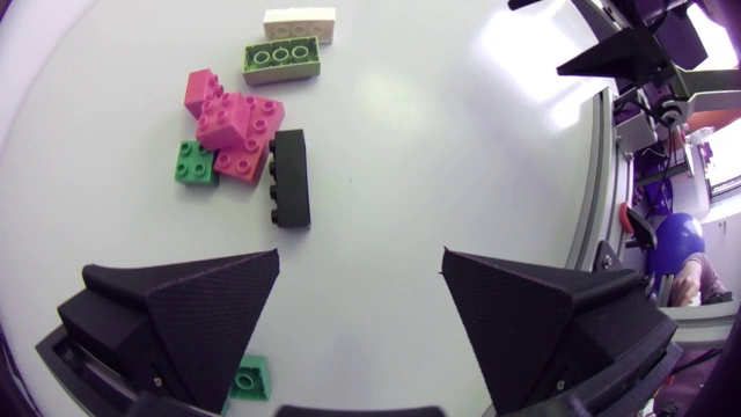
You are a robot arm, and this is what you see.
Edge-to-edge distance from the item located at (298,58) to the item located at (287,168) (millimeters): 57
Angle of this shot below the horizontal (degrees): 77
